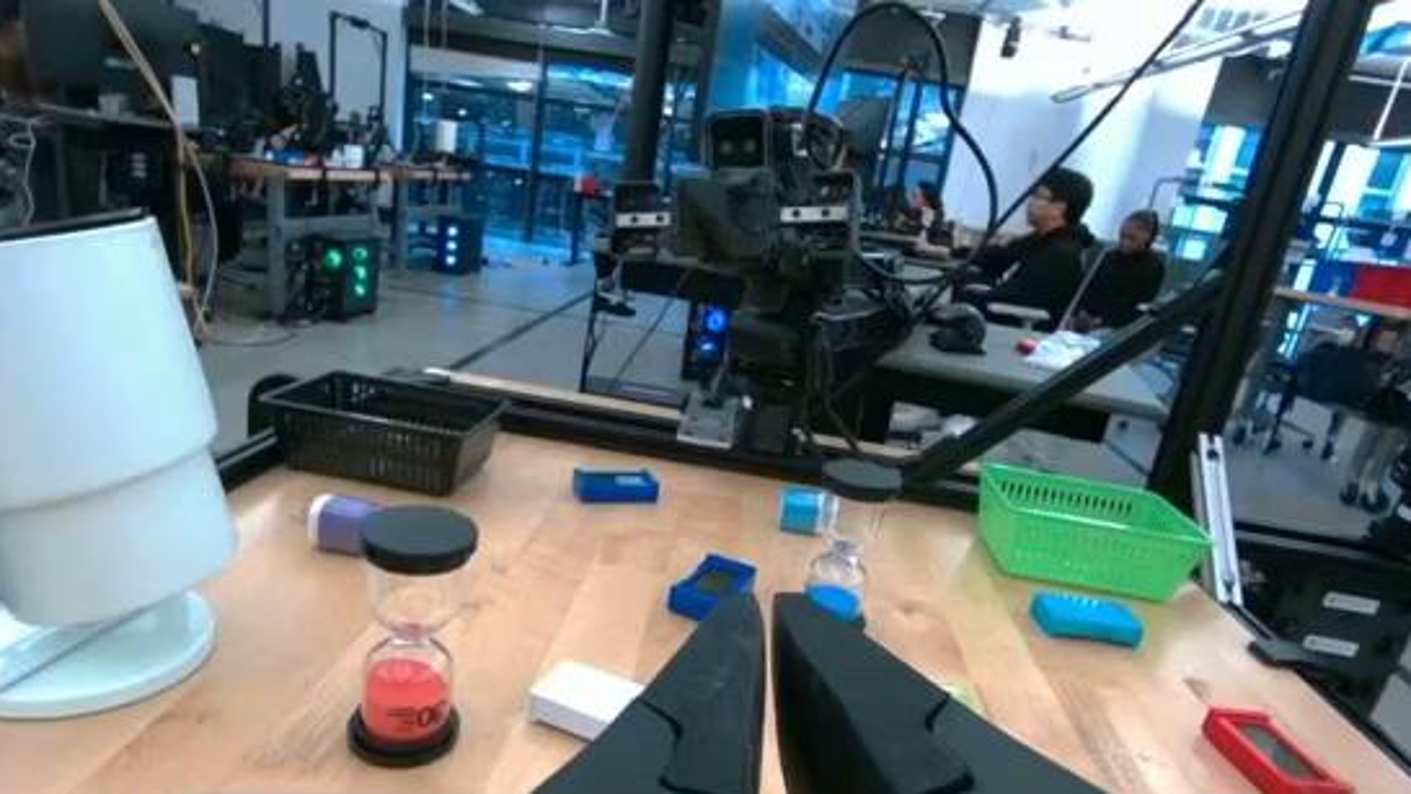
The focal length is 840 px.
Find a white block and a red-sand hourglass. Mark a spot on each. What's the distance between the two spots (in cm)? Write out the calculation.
White block: at (582, 697), depth ≈ 37.7 cm
Red-sand hourglass: at (414, 539), depth ≈ 31.7 cm
Gap across the image ≈ 9.4 cm
Depth gap = 37.7 − 31.7 = 6.0 cm
Total distance = √(gap across the image² + depth gap²) = √(9.4² + 6.0²) = 11.2 cm
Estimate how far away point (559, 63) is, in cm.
388.0
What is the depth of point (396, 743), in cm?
33.9
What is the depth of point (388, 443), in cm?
59.1
